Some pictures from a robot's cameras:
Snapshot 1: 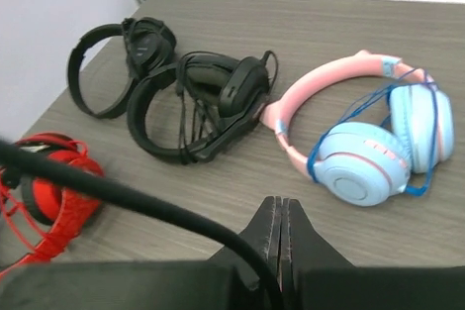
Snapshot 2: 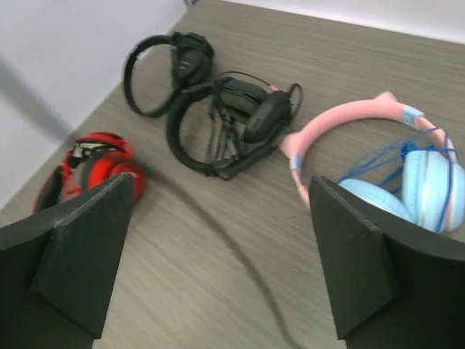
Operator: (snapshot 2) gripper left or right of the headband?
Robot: Left
